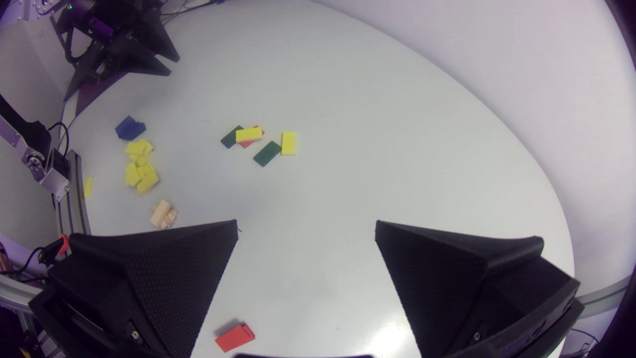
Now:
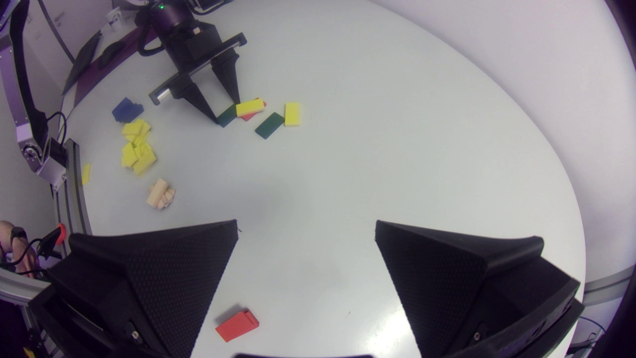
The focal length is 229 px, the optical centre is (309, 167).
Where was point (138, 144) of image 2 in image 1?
[141, 164]
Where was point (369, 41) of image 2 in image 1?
[365, 67]
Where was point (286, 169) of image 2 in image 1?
[282, 196]
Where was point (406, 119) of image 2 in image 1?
[397, 148]
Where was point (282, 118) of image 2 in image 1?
[279, 147]
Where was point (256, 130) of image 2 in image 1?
[254, 158]
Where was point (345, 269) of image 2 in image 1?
[334, 289]
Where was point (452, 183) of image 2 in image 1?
[438, 209]
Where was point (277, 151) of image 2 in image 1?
[274, 178]
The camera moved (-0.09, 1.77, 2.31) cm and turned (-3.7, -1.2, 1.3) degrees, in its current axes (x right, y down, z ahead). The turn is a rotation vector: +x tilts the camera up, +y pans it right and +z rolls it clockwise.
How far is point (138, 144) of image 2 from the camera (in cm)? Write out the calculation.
In image 1: (141, 164)
Lens distortion: too large to triangulate
Estimated depth ~ 29.0 cm
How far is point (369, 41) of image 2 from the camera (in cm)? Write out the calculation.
In image 1: (365, 67)
Lens distortion: too large to triangulate
Estimated depth ~ 42.6 cm
